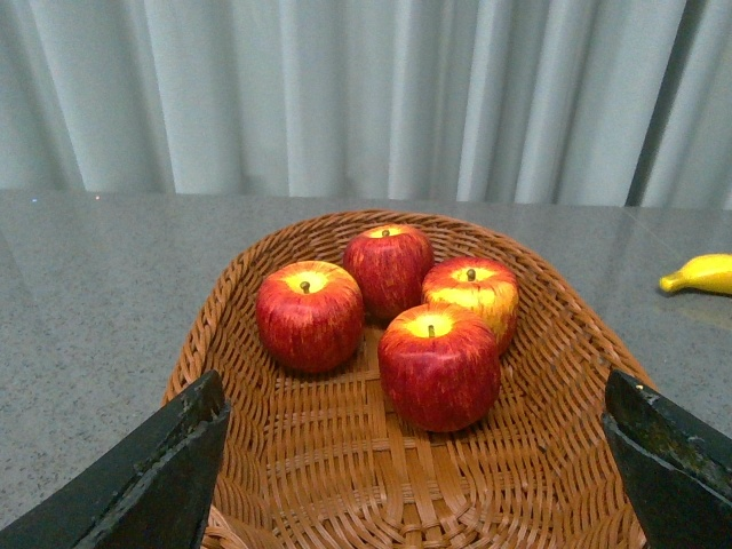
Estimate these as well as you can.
Please work out how wide the sorted apple seen at (x=438, y=364) is.

66 mm

How far does the sorted apple seen at (x=438, y=364) lie from the point of view of this shot?

239 mm

